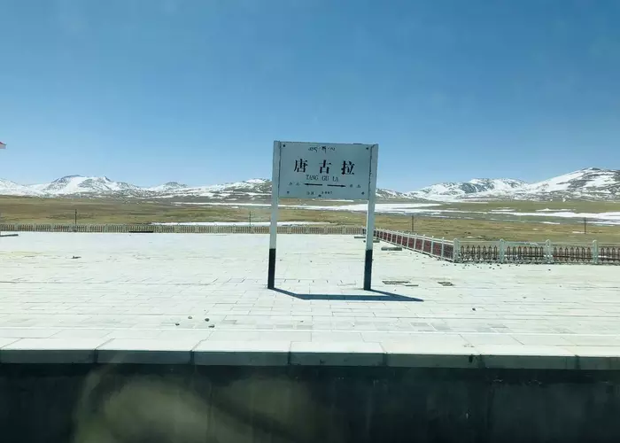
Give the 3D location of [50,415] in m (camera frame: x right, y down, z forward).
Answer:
(-2.75, 2.05, 4.53)

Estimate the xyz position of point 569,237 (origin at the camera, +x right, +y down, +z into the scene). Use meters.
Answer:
(24.43, 1.54, 40.09)

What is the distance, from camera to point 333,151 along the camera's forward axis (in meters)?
9.95

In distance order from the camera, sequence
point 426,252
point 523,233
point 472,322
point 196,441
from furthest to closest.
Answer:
1. point 523,233
2. point 426,252
3. point 472,322
4. point 196,441

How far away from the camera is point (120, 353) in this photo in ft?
14.9

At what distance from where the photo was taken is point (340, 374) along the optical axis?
461 centimetres

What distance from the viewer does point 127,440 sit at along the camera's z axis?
4.42m

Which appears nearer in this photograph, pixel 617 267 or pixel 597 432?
pixel 597 432

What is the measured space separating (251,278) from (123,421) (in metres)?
7.04

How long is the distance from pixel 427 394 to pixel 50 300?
704cm

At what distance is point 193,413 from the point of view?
452 cm

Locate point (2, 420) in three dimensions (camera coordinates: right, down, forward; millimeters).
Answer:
(-3243, 2095, 4496)

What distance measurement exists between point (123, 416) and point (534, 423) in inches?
173

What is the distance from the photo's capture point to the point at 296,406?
4551mm

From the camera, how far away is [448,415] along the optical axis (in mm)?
4609

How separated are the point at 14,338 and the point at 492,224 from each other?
68.2 metres

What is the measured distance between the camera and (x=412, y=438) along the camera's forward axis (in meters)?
4.53

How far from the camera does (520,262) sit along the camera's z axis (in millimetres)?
16391

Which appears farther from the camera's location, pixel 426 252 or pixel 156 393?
pixel 426 252

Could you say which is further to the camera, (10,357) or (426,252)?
(426,252)

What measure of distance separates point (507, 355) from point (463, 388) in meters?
0.60

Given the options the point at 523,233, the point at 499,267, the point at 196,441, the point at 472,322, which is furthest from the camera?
the point at 523,233

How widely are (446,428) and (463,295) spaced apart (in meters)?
5.28
